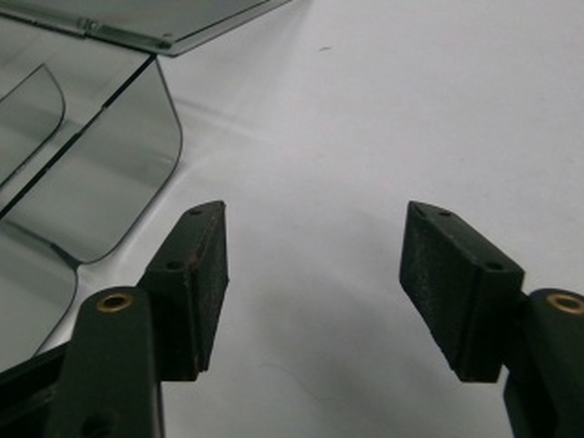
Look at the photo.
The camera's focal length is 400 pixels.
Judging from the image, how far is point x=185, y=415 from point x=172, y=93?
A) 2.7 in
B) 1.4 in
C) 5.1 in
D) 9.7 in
C
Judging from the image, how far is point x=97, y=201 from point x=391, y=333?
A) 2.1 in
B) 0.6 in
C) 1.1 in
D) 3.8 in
D
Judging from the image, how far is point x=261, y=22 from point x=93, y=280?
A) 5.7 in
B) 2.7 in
A
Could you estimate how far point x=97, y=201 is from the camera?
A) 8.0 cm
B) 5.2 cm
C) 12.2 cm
C
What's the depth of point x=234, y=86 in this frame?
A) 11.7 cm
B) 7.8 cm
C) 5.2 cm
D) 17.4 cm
D
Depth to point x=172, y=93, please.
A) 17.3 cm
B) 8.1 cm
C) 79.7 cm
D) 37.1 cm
A
